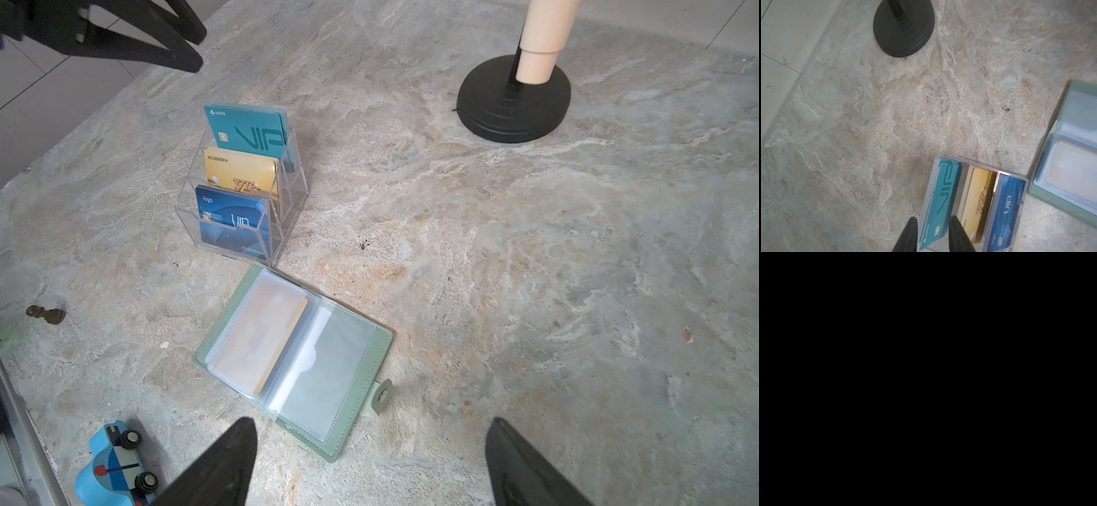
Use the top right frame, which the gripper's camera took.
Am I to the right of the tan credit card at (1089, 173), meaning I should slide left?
no
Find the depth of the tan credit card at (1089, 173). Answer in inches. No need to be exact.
7
